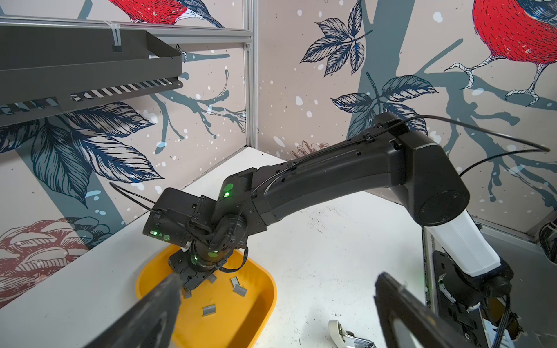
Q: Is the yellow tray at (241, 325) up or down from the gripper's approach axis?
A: down
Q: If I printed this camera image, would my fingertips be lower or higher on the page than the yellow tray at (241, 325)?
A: higher
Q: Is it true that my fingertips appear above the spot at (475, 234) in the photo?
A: no
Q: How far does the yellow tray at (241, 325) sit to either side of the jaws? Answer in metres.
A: left by 0.064 metres
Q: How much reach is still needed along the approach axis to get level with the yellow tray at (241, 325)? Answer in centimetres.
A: 14.4 centimetres
